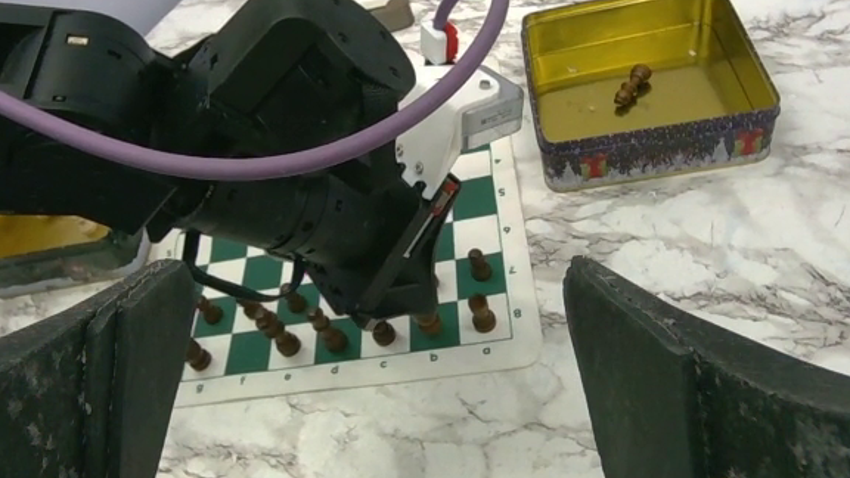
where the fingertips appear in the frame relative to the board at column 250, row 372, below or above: above
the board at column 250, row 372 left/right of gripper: left
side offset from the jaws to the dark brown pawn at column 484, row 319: right: 6.6cm
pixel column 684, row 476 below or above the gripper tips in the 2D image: below
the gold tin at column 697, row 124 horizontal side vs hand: right
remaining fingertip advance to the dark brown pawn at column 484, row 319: 13.9cm
